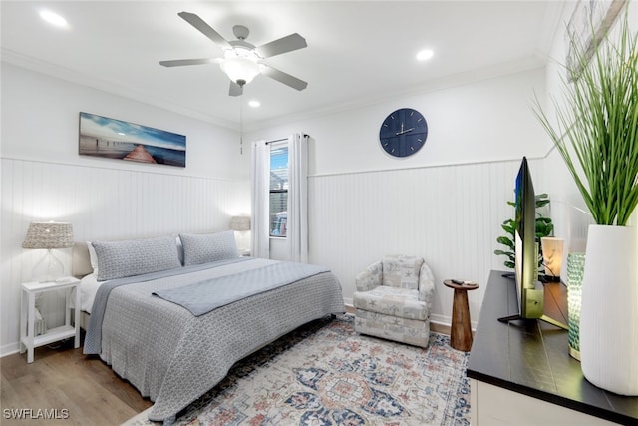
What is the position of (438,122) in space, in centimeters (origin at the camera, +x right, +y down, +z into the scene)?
(134, -102, 322)

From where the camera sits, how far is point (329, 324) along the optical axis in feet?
10.5

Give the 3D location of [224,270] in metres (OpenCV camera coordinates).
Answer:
(-1.04, 0.64, 3.15)

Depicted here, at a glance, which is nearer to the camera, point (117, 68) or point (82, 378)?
point (82, 378)

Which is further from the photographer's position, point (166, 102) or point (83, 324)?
point (166, 102)

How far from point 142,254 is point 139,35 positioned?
2.05 metres

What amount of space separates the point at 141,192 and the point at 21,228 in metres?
1.13

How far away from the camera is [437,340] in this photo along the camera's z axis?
9.21 feet

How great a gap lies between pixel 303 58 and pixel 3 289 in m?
3.44

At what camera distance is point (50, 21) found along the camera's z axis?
2.18 m

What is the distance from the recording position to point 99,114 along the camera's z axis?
10.5 feet

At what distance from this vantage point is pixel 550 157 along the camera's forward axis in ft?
8.20

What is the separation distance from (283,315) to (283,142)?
2750 mm

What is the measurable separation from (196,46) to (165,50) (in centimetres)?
32

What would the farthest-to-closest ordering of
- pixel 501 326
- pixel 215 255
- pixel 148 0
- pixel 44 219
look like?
pixel 215 255
pixel 44 219
pixel 148 0
pixel 501 326

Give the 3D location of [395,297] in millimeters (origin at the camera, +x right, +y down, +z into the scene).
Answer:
(742, 824, 2781)

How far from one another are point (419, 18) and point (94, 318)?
3592mm

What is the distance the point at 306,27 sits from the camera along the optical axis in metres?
2.25

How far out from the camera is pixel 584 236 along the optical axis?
1.52 meters

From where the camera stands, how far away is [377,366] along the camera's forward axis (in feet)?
7.68

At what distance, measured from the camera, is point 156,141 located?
371 cm

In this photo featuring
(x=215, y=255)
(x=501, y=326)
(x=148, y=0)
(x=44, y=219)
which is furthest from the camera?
(x=215, y=255)

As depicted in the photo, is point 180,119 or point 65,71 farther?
point 180,119
